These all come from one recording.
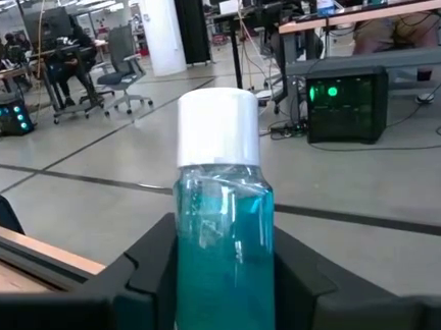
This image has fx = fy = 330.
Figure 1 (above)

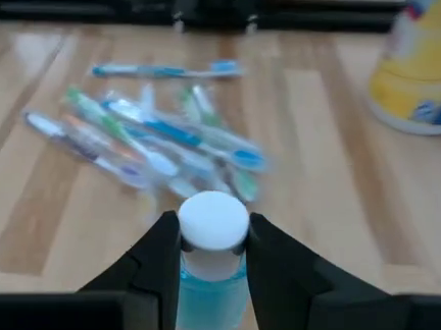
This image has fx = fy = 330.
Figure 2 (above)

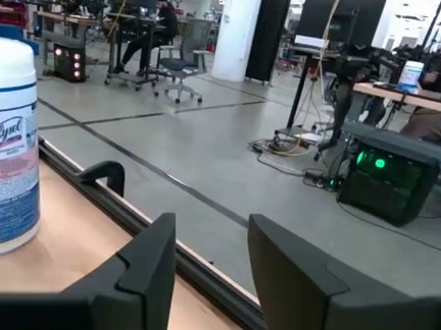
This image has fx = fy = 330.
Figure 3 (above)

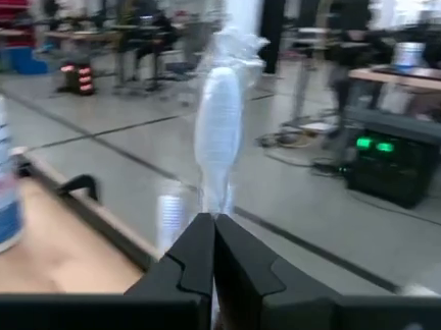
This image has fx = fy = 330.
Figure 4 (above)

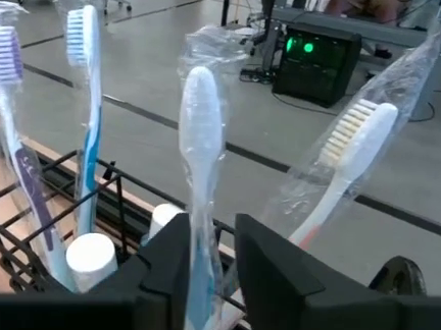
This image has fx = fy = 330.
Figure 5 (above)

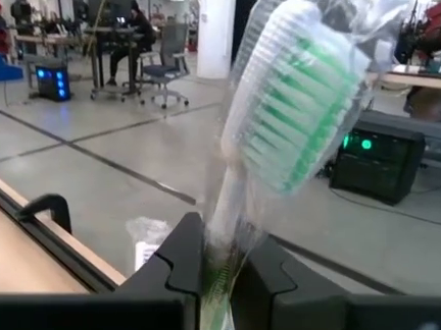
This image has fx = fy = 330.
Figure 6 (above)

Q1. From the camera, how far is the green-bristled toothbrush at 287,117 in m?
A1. 0.07

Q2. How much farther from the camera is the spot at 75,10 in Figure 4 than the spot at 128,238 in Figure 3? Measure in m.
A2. 4.78

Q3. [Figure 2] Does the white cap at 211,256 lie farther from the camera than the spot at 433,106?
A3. nope

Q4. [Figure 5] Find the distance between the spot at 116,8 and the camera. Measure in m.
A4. 4.22

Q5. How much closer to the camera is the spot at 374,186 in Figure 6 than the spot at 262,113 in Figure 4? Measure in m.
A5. 1.95

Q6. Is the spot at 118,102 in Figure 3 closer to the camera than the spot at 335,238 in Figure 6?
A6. nope

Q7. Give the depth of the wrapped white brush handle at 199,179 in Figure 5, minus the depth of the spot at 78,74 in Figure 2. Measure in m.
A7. -0.29

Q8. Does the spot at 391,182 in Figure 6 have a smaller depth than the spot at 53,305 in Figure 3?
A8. nope

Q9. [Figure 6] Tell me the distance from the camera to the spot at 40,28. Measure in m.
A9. 4.81

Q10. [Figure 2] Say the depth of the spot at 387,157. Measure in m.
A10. 0.35

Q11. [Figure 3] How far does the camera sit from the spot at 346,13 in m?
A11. 2.98

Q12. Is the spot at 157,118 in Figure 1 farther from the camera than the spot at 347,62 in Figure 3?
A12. yep

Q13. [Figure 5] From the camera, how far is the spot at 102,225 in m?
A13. 0.28

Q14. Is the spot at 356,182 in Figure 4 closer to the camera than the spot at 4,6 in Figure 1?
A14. yep

